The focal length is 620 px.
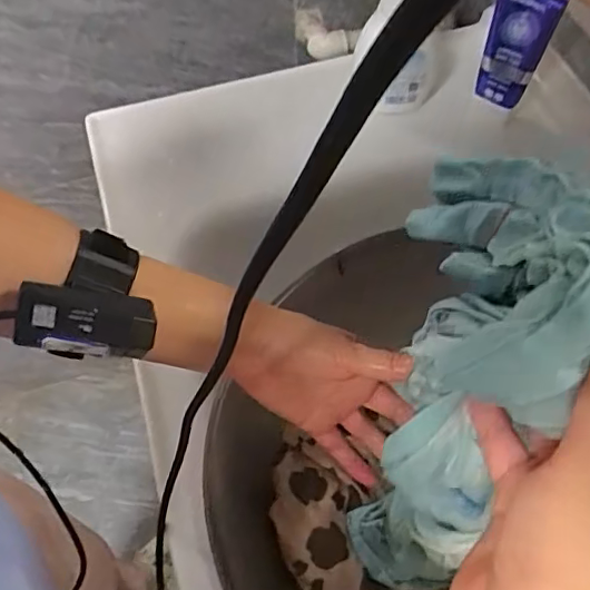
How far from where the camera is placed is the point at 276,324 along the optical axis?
15.48 inches

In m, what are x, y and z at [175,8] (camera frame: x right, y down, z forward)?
(-0.158, -0.377, 0.827)

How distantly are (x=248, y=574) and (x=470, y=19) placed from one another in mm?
714

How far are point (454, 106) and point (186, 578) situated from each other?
55.9 cm

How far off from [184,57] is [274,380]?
63.1 cm

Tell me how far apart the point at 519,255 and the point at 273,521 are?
1.041 ft

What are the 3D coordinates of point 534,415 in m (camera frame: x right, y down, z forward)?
(0.082, 0.041, 0.214)

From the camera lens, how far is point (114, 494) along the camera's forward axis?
1.294 m

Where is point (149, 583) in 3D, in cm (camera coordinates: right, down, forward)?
(-26.4, 52.5, 108.9)

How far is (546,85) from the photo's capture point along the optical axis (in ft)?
2.294

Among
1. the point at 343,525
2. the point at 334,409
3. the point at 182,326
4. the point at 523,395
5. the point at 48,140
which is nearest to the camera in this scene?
the point at 523,395

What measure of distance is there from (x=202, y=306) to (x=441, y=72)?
24.36 inches

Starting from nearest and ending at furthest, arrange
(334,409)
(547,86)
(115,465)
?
1. (334,409)
2. (547,86)
3. (115,465)

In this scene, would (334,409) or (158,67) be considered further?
(158,67)

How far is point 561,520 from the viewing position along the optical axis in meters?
0.177

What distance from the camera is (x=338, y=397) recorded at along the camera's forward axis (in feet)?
1.385

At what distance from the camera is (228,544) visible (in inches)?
19.60

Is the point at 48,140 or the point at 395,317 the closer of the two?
the point at 395,317

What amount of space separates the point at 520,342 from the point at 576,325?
0.056 feet

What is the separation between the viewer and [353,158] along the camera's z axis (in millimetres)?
729

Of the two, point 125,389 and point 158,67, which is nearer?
point 158,67

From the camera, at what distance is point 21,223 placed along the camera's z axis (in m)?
0.336

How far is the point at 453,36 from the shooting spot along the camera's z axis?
0.800 m
